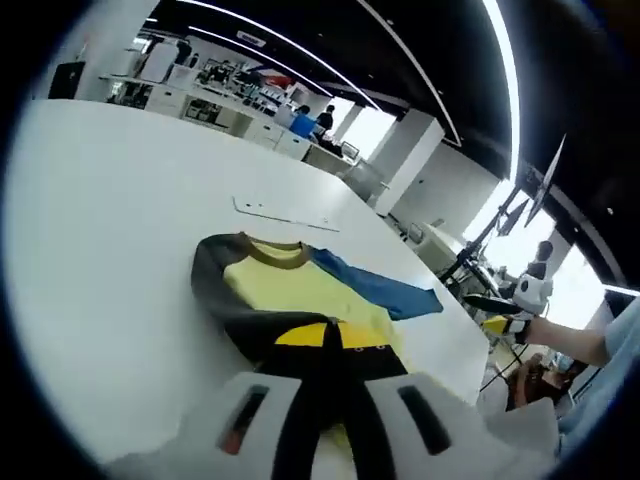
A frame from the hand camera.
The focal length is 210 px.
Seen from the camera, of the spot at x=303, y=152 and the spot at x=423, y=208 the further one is the spot at x=423, y=208.
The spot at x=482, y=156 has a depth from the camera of 3.7 m.
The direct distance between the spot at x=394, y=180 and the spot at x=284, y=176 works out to 3.9 m.
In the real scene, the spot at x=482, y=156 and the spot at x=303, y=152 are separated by 4.2 m, point to point.
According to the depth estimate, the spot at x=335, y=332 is 0.1 m from the camera.
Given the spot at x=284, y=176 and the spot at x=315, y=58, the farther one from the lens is the spot at x=315, y=58.
